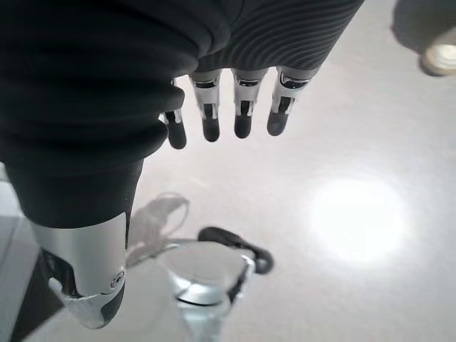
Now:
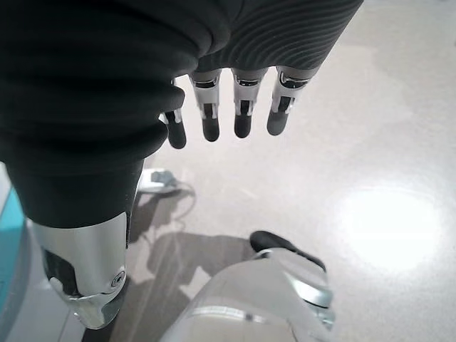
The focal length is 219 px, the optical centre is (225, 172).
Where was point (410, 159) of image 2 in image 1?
[354, 145]
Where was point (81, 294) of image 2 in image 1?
on the gripper
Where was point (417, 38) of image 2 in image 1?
[351, 26]
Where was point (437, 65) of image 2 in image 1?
[372, 51]
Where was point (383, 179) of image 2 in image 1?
[330, 167]
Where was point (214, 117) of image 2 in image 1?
on the gripper
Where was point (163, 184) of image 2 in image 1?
hidden
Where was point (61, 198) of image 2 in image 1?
on the gripper
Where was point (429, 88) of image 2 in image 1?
[367, 74]
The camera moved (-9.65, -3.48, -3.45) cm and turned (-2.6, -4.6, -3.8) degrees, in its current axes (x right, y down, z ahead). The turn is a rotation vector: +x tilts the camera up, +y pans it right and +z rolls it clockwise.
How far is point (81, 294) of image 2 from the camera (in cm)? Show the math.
In image 1: it moves with the camera, so can't triangulate
Estimated depth ≈ 9.2 cm
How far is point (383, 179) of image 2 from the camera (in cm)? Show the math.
In image 1: (330, 167)
Lens distortion: small
With the camera's turn undone = (330, 167) rotated by (2.6, 4.6, 3.8) degrees = (353, 164)
Parallax in x = 353 - 383 = -30 px
Pixels from centre = 353 - 225 = 128 px
Depth = (focal length × move right - pixels from centre × move ahead) / parallax = (219 × (-9.65) - 128 × (-3.45)) / (-30) = (-2113.35 - (-441.6)) / (-30) = -1671.75 / (-30) = 55.7 cm
